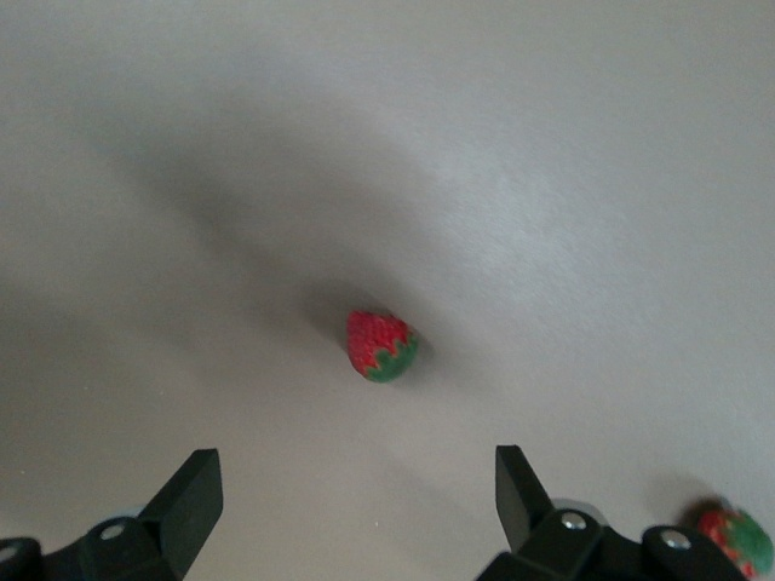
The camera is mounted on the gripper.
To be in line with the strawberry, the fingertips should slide 7 mm to the right.
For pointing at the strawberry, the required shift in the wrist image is up.
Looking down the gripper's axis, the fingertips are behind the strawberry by 51 mm.
